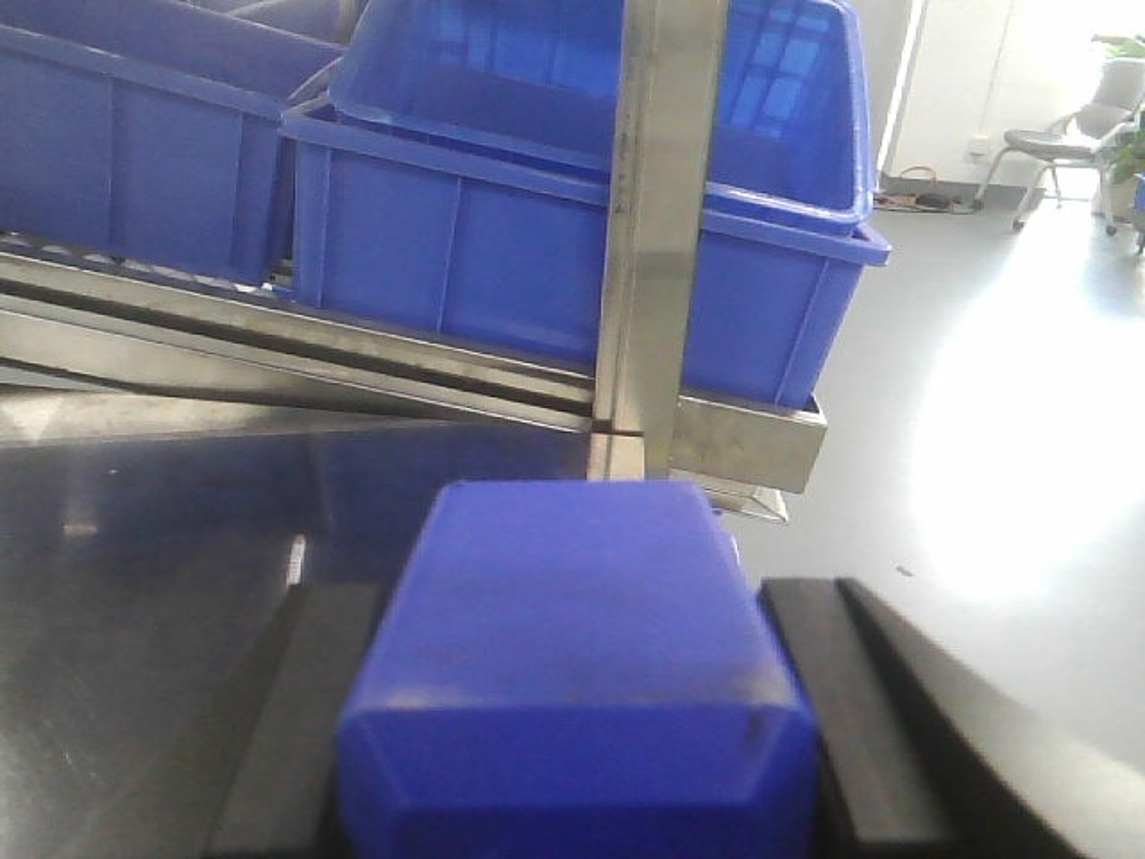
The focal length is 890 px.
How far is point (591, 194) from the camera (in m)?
0.69
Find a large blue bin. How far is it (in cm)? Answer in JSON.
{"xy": [578, 693], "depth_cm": 7.8}
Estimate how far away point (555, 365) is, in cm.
73.7
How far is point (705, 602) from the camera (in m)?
0.09
